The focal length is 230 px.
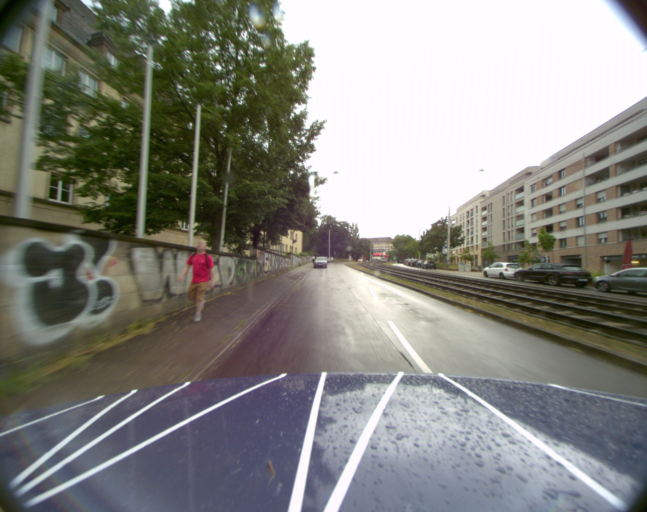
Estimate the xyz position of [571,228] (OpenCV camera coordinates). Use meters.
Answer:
(38.75, -4.68, 35.60)

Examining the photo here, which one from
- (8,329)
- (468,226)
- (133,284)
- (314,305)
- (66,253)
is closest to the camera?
(8,329)

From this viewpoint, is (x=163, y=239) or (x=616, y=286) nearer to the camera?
(x=616, y=286)

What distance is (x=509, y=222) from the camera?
170 ft

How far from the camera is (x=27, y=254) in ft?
8.87

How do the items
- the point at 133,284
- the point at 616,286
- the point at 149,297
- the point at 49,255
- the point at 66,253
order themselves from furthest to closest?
1. the point at 616,286
2. the point at 149,297
3. the point at 133,284
4. the point at 66,253
5. the point at 49,255

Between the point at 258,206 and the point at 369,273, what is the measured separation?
14.8 metres

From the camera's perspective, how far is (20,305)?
266 cm

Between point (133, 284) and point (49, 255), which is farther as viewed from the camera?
point (133, 284)

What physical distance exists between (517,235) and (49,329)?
64960 mm

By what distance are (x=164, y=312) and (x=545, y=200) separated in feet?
192

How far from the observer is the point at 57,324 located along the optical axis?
3011 mm

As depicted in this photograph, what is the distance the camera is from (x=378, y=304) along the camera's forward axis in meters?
8.14

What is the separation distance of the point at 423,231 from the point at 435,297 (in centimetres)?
5056

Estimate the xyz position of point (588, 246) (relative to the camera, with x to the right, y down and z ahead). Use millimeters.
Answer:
(38221, -1699, 32923)

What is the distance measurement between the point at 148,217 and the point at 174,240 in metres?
14.7

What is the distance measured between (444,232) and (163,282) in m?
42.5

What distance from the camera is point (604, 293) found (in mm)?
12664

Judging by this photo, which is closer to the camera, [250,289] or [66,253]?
[66,253]

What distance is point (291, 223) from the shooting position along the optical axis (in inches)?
602

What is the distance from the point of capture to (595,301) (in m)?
9.03

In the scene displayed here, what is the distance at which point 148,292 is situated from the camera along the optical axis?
4.59m

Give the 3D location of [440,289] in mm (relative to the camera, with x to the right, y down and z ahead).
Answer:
(6043, 1620, 11876)
